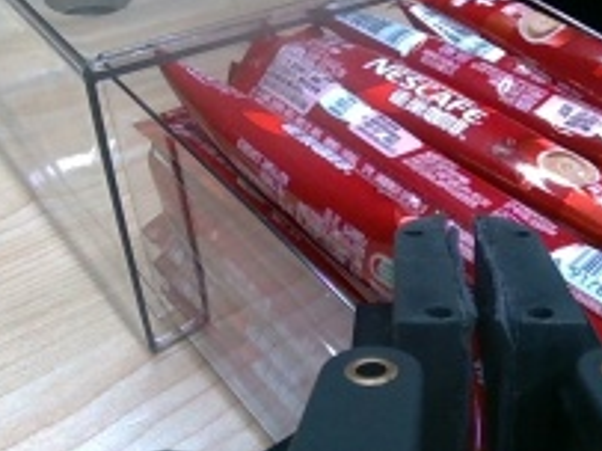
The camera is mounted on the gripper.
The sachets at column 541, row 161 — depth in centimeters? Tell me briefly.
It's roughly 14.1cm from the lens.

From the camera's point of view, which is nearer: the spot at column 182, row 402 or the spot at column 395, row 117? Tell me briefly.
The spot at column 395, row 117 is nearer the lens.

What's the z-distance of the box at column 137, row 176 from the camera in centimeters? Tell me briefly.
It's roughly 18.1cm from the lens.

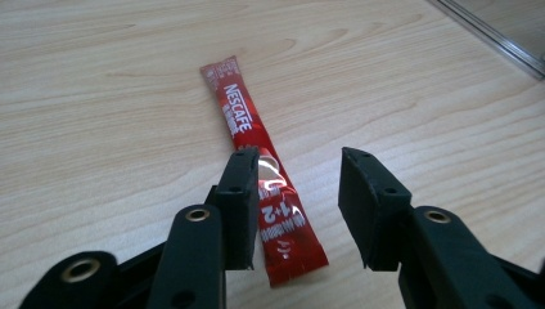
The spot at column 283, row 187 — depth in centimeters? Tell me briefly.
It's roughly 13.9cm from the lens.

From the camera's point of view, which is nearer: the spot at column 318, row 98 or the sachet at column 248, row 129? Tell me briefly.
The sachet at column 248, row 129 is nearer the lens.

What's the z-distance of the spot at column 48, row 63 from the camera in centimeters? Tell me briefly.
It's roughly 19.3cm from the lens.

